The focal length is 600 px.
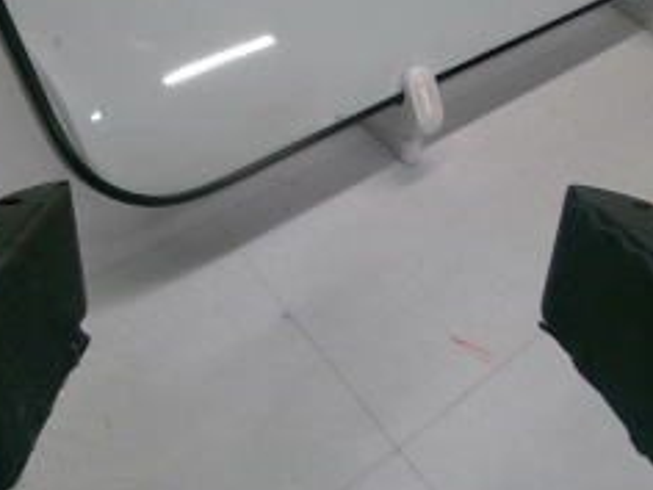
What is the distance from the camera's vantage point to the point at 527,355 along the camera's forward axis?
7.54 inches

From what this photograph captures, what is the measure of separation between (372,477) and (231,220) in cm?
9.3

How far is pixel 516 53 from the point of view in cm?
28.1

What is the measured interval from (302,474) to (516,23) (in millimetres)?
180

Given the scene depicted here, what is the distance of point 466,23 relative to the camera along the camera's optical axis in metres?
0.22

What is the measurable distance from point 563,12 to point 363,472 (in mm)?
197

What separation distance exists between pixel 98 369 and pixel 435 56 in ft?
0.50

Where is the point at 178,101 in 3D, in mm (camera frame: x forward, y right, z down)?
(163, -41, -39)

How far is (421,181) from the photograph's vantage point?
8.91 inches

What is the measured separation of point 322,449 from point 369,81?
116 mm

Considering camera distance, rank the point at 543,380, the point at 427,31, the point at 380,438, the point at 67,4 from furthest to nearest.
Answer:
the point at 427,31 > the point at 543,380 > the point at 380,438 > the point at 67,4

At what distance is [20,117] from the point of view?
8.19 inches

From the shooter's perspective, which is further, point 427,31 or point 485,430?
point 427,31

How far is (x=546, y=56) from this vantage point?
0.28 meters

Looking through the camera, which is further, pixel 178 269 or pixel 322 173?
pixel 322 173

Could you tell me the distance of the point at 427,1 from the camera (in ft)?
0.68

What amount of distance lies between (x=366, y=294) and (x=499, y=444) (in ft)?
0.19

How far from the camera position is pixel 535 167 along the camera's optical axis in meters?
0.24

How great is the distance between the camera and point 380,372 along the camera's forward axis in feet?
0.59

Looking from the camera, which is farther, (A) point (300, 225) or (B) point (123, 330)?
(A) point (300, 225)

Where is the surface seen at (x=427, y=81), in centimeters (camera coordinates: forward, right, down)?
(20.9, 3.4, -5.5)

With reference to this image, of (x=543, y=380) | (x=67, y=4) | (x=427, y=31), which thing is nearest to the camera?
(x=67, y=4)

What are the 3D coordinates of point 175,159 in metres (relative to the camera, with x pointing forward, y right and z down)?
(0.165, -0.042, -0.024)
